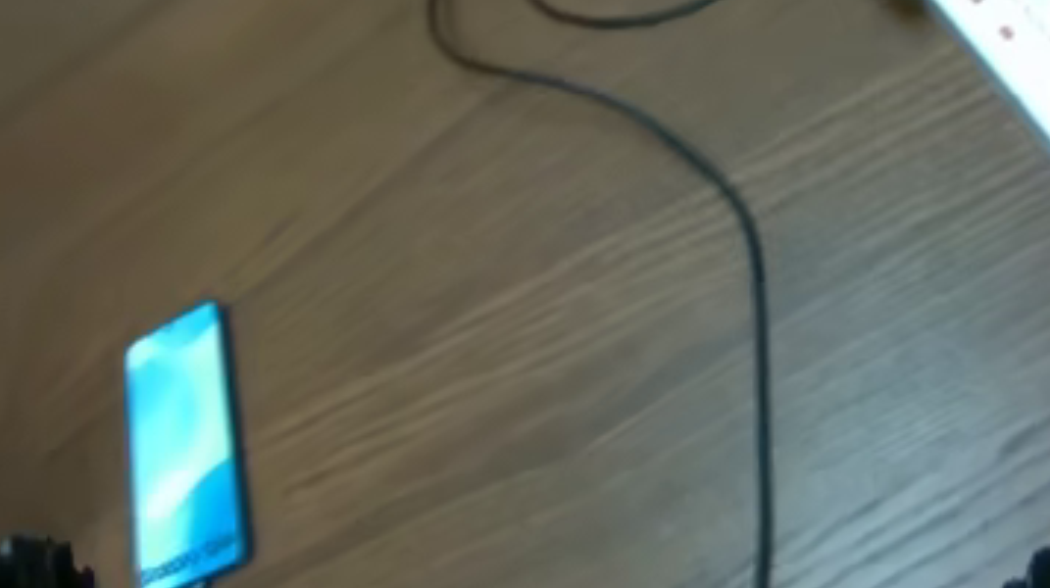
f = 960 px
Suppose the left side of the image were blacked out. Would the phone be hidden? Yes.
Suppose the picture is shown in a mirror. Does the phone then appear on the right? Yes.
